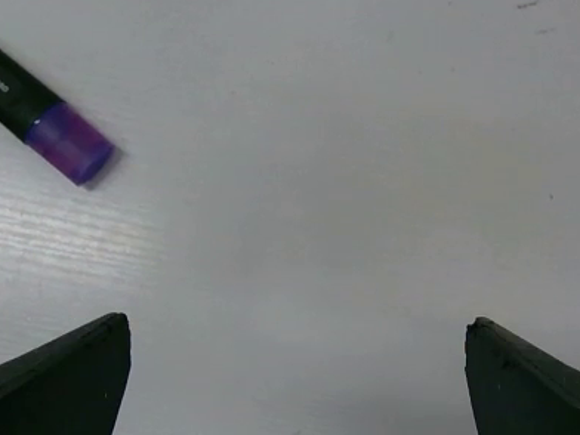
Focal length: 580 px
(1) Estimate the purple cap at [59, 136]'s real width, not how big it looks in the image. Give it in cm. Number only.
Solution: 3.6
